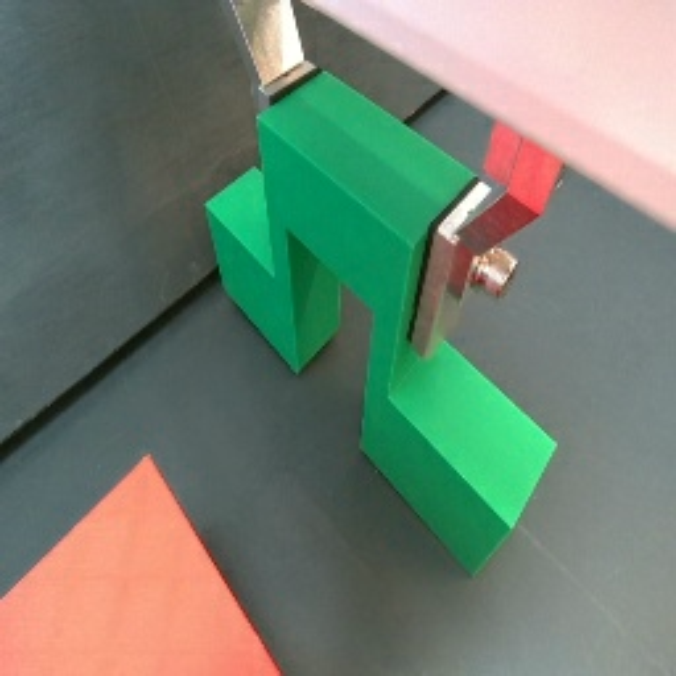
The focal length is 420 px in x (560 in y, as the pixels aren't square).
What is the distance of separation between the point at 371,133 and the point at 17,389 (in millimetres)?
178

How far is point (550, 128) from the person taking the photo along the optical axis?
0.064m

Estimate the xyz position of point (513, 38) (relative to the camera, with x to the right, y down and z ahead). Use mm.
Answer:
(29, -35, 64)

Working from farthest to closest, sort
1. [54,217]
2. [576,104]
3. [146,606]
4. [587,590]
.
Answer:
[54,217] > [587,590] > [146,606] > [576,104]

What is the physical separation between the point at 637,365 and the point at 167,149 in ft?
0.843

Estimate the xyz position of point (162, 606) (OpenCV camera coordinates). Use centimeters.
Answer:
(-4.5, 5.3, 11.0)

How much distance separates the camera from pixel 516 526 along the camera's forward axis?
0.171m

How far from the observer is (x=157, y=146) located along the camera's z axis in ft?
0.712

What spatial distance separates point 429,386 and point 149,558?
0.352 feet

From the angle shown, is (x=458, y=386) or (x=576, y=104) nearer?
(x=576, y=104)

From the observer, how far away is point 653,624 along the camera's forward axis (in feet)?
0.502

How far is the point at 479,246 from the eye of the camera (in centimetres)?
11.1

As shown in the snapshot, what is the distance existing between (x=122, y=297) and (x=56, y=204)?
0.140 feet

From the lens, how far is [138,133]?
0.212 meters

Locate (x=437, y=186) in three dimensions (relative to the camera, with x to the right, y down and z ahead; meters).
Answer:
(0.033, -0.035, 0.126)

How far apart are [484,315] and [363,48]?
163mm

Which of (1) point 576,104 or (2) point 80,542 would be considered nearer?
(1) point 576,104

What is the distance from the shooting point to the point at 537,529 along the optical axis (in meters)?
0.170

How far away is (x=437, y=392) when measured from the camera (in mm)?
163

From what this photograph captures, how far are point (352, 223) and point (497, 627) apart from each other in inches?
4.90

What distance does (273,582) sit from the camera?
6.46 inches

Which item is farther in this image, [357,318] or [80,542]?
[357,318]

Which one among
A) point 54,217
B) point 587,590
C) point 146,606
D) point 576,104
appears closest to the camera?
point 576,104
